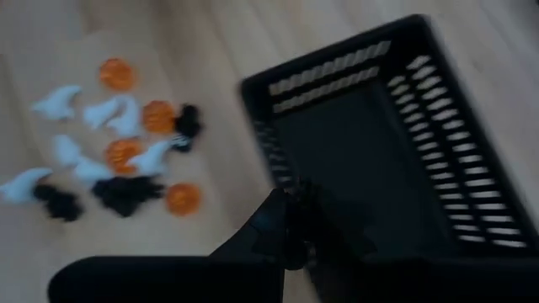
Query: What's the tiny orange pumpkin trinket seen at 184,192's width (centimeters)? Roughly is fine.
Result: Close to 2 centimeters.
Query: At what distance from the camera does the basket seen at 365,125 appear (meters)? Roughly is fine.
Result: I'd say 0.19 meters.
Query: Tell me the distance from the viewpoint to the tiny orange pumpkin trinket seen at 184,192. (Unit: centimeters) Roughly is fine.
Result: It's roughly 19 centimeters from the lens.
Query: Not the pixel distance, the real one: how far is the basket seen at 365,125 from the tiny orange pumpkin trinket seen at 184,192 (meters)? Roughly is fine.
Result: Estimated: 0.14 meters.
